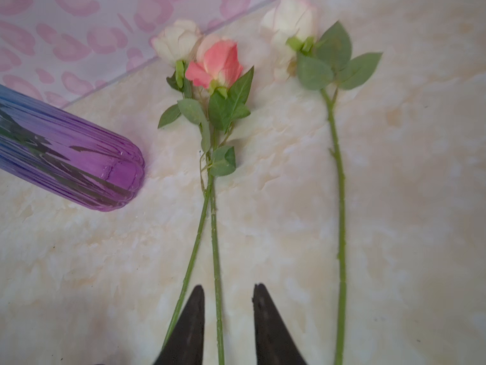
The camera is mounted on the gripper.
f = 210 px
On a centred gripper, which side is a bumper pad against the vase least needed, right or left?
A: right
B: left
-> A
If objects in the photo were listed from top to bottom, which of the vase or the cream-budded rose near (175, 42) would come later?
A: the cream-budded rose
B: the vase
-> B
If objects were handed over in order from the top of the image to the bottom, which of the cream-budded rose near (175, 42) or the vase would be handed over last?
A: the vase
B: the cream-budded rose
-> A
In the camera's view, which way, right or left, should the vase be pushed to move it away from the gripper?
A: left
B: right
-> A
